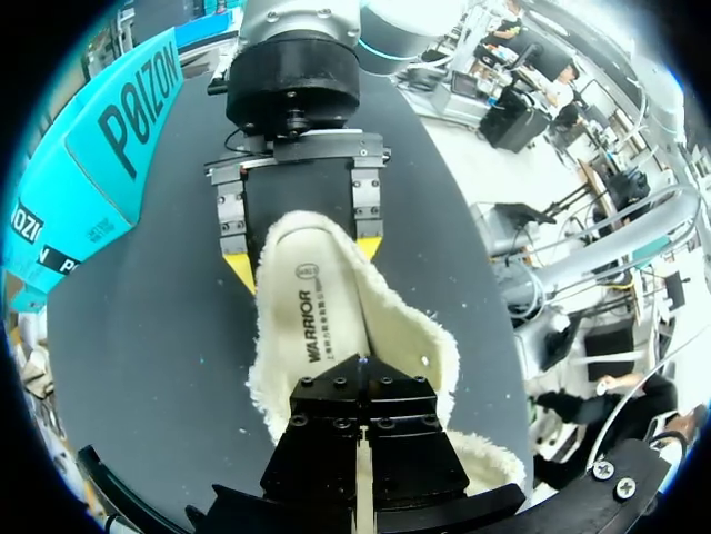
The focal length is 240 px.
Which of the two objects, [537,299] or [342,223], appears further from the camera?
[537,299]

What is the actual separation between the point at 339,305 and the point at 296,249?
0.048 m

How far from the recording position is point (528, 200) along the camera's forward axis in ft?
5.038

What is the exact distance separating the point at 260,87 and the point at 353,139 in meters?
0.080

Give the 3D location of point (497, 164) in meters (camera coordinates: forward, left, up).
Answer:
(1.571, -1.126, 0.907)

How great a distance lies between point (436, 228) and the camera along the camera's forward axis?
24.9 centimetres

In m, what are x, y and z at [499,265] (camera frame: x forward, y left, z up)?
(0.829, -0.551, 0.031)

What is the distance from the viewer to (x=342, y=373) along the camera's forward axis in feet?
0.296

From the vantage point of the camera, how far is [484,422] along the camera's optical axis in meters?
0.192

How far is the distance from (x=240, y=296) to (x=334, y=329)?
9.1 cm

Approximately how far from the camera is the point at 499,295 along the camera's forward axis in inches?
9.64

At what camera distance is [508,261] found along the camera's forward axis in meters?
0.808

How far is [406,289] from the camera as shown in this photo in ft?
0.708

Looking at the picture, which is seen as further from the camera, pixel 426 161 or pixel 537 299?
pixel 537 299

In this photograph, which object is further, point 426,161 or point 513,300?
point 513,300

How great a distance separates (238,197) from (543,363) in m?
1.136

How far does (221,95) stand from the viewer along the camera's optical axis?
249 millimetres

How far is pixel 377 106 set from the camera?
1.010 feet

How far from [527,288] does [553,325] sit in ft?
0.885

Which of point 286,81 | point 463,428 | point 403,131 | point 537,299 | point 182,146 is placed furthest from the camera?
point 537,299

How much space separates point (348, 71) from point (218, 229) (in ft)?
0.574

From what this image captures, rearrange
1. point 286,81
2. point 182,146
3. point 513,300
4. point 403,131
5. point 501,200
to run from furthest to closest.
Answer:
point 501,200 > point 513,300 > point 403,131 > point 182,146 > point 286,81

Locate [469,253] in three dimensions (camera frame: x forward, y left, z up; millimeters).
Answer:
(251, -124, 23)
